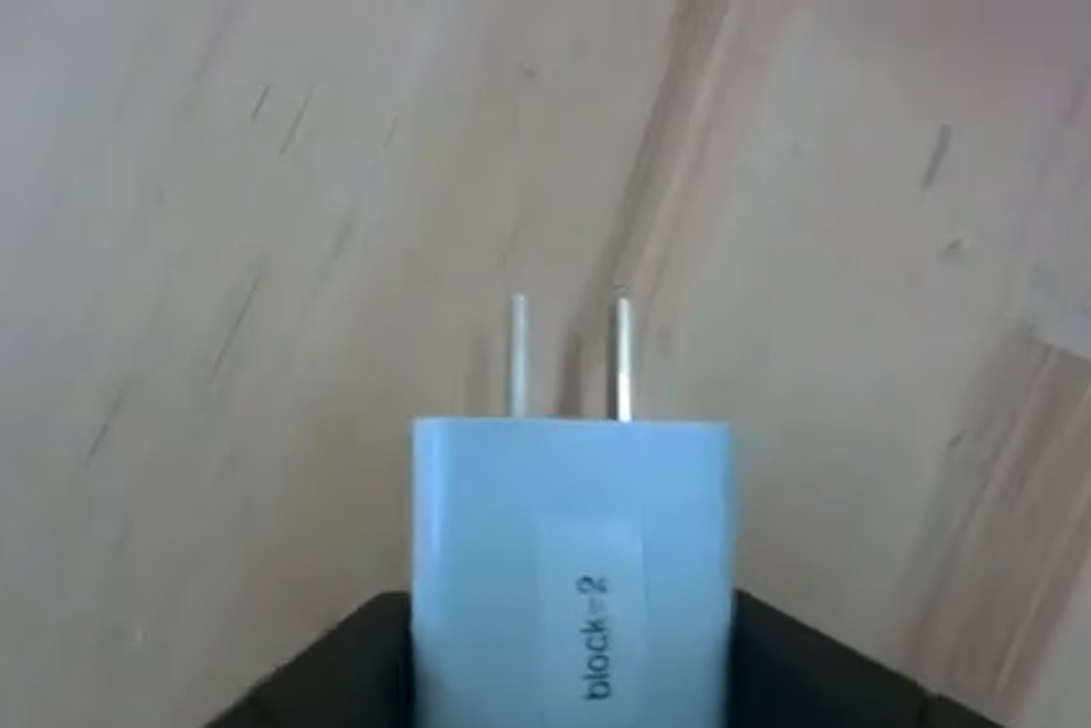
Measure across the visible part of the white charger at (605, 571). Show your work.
Real size ≈ 3.3 cm
Edges: (413, 571), (729, 571)
Size in the image = 729 - 413 = 316 px
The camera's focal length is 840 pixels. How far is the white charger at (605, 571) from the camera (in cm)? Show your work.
Distance from the camera = focal length · real size / size in the image = 840 · 3.3 / 316 = 8.8 cm
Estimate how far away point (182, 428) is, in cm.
10.0
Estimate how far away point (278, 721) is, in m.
0.07
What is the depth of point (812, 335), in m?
0.11
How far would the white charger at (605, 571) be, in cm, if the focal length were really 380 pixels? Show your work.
Distance from the camera = focal length · real size / size in the image = 380 · 3.3 / 316 = 4.0 cm
